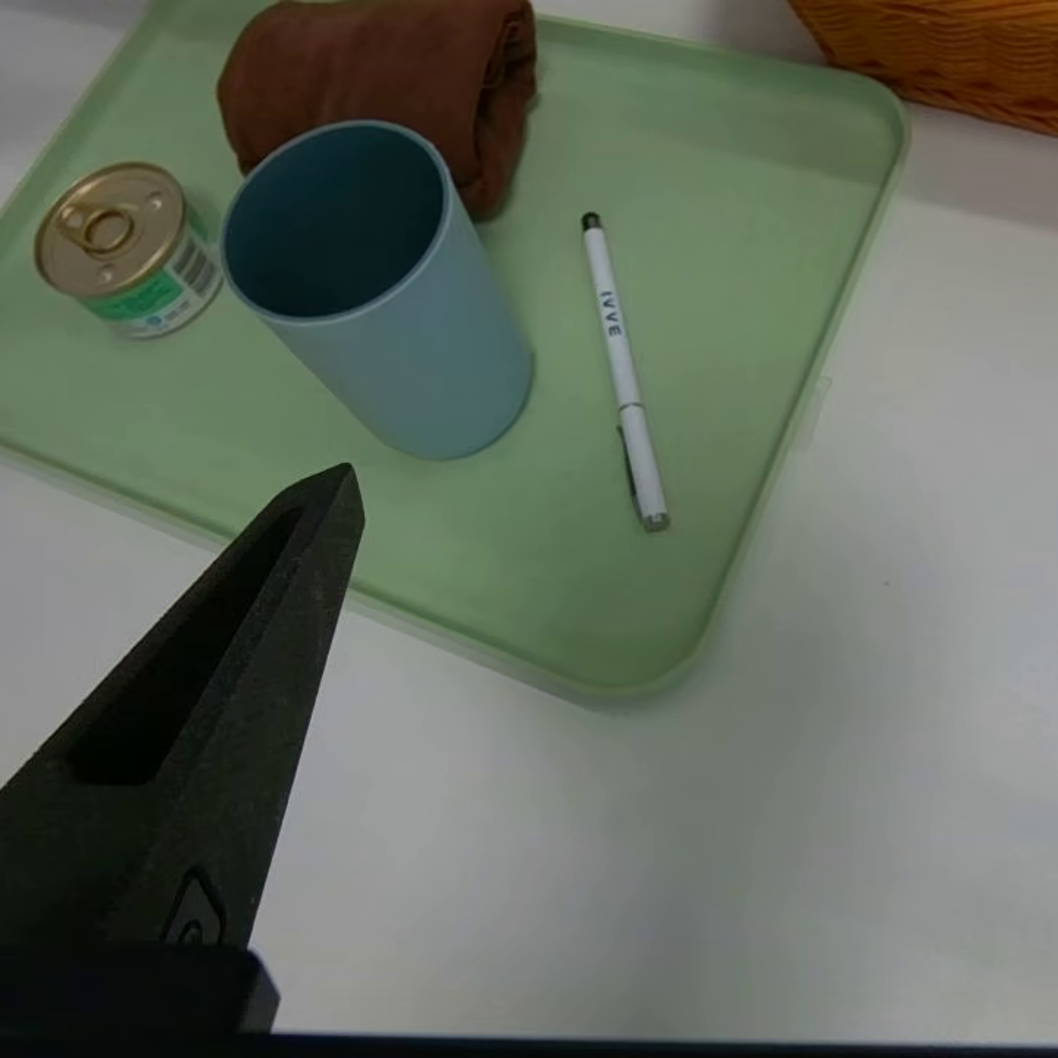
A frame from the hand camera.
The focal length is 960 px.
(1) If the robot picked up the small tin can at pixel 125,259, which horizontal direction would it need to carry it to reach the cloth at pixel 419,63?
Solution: right
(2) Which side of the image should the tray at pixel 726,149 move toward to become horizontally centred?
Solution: left
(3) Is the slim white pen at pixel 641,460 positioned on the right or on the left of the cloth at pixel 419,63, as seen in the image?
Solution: right
